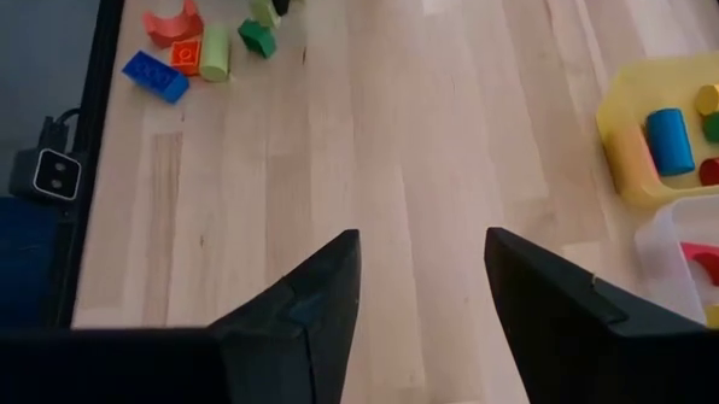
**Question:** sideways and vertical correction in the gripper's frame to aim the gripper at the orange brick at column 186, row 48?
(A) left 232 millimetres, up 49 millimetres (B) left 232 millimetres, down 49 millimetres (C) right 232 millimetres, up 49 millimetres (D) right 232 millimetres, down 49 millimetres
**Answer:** (A)

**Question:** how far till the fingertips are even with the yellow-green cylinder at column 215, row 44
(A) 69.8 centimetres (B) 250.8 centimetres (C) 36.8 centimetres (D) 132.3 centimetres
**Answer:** (C)

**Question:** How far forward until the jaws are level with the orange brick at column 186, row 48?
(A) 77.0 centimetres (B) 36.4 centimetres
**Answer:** (B)

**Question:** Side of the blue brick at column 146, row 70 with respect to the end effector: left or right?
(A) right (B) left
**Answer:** (B)

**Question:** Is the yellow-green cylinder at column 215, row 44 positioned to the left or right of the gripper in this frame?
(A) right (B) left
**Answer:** (B)

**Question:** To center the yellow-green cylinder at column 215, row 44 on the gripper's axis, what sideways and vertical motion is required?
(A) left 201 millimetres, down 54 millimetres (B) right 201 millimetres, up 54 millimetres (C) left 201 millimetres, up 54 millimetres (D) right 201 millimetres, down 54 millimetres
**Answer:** (C)

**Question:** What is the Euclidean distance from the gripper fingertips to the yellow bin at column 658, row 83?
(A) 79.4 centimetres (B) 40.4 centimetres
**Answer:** (B)

